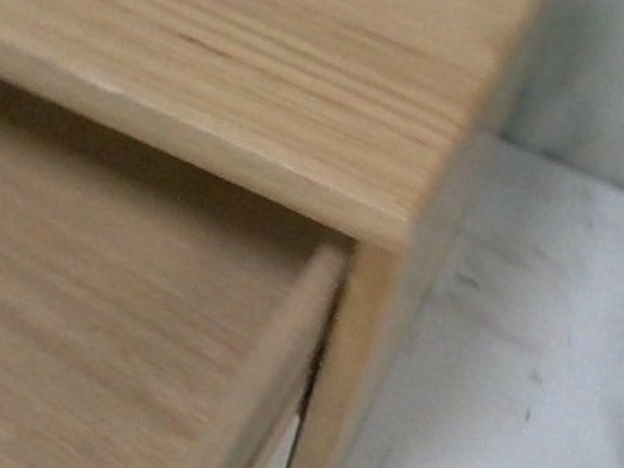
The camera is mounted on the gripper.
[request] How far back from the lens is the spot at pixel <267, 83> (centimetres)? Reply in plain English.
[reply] The spot at pixel <267, 83> appears at a camera distance of 22.3 centimetres.
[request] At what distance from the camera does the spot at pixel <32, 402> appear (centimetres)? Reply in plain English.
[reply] The picture puts the spot at pixel <32, 402> at a depth of 24.4 centimetres.
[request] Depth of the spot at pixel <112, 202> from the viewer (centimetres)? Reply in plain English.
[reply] From where the picture was taken, the spot at pixel <112, 202> is about 29.9 centimetres away.
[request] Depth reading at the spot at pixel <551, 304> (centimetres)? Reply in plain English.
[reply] Measured from the camera, the spot at pixel <551, 304> is 48.7 centimetres away.
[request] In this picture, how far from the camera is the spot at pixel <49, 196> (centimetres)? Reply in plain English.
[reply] Along the camera's viewing axis, the spot at pixel <49, 196> is 29.7 centimetres out.
